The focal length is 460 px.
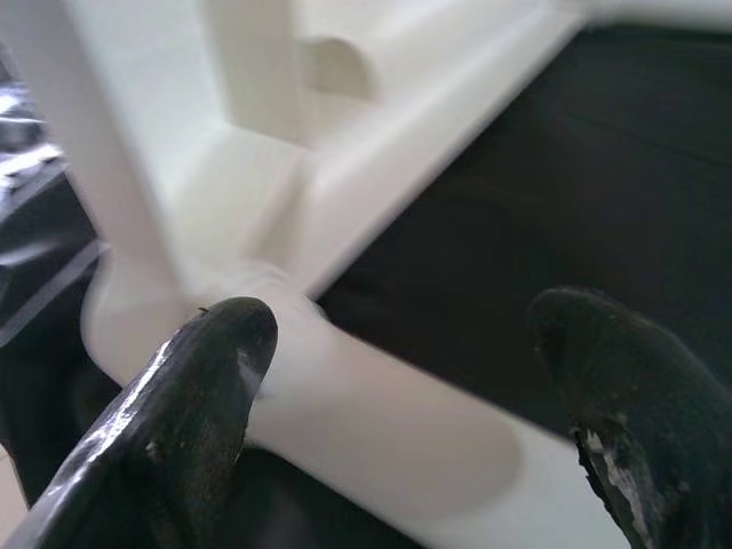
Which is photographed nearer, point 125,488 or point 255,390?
point 125,488

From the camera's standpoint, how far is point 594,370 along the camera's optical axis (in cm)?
8.0

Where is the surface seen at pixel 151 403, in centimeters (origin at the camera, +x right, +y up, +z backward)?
(-2.9, -1.8, -6.2)

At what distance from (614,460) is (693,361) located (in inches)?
0.77

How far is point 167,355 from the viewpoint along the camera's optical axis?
71 millimetres

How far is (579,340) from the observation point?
0.086 m

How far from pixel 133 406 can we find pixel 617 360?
0.072 m

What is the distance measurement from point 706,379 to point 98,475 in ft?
0.262

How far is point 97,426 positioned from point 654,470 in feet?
0.250

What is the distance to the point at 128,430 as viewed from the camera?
5.8 centimetres

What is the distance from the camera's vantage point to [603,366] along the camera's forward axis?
7.7cm

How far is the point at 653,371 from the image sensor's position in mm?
67

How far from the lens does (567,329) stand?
8.9cm

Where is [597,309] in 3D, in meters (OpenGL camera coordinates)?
(0.041, -0.007, -0.082)

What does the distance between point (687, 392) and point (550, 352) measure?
0.033 m

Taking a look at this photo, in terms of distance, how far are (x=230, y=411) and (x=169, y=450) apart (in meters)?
0.017

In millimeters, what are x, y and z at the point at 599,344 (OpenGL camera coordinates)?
(40, -13, -79)

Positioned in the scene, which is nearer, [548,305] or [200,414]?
[200,414]

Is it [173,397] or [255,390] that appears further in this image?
[255,390]

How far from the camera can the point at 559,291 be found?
9.3 centimetres

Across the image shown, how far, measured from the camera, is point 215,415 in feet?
0.236
